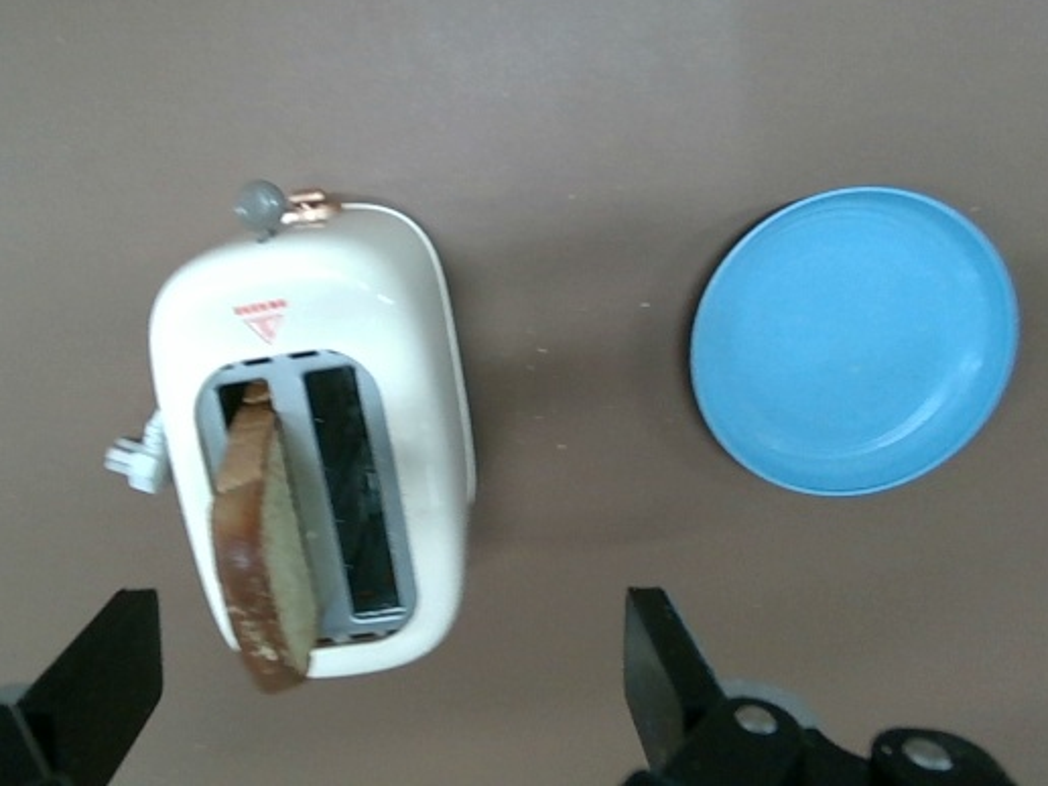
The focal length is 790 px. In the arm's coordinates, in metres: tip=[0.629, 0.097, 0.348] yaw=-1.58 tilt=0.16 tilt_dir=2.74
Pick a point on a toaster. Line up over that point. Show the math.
Toaster: pixel (409, 321)
Spot straight below the gripper: (463, 274)
Offset right in the picture ≈ -0.018 m
Offset up in the picture ≈ 0.008 m (measured parallel to the ground, though from here the point appears below the landing spot)
Picture right, in the arm's axes = (cos(yaw), sin(yaw)) = (cos(-1.58), sin(-1.58)) = (-0.009, -1.000)
Picture up, in the arm's axes = (-sin(yaw), cos(yaw)) = (1.000, -0.009)
Move = offset right · picture right + offset up · picture up = -0.018 · (-0.009, -1.000) + 0.008 · (1.000, -0.009) = (0.008, 0.018) m
Target = tip + move = (0.629, 0.097) + (0.008, 0.018) = (0.637, 0.115) m
Length of the move = √(0.008² + 0.018²) = 0.01970 m
Already lined up (within 0.02 m)? 0.01970 < 0.02, so yes
